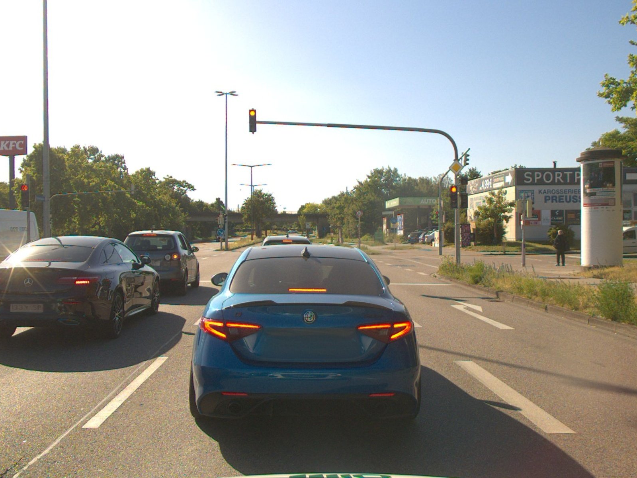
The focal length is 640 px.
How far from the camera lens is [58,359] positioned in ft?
25.7

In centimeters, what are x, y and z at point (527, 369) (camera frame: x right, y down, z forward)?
(246, 147, 763)

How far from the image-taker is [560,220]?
175 ft

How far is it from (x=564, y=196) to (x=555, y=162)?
112 inches

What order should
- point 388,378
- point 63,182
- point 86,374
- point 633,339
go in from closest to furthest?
point 388,378
point 86,374
point 633,339
point 63,182

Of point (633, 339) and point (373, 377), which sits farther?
point (633, 339)

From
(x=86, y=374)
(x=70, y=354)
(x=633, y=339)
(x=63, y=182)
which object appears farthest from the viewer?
(x=63, y=182)

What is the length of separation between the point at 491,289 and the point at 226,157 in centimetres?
4610

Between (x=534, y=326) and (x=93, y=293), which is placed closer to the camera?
(x=93, y=293)

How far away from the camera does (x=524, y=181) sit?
55560mm

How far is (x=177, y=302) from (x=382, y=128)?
1297cm

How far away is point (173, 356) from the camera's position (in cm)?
810

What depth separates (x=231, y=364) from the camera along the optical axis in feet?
14.8

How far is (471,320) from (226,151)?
168ft

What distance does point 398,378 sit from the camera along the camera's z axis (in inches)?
180

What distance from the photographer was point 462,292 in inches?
716

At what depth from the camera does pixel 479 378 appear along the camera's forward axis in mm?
7281

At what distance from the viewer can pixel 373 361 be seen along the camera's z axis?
4.60 m

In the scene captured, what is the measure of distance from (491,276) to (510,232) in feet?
129

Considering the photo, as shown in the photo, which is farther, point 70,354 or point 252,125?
point 252,125

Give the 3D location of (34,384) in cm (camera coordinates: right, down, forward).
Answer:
(-288, 140, 646)

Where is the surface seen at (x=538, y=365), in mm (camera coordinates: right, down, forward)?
(2686, 1479, 7917)

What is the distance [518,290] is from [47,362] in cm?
1196
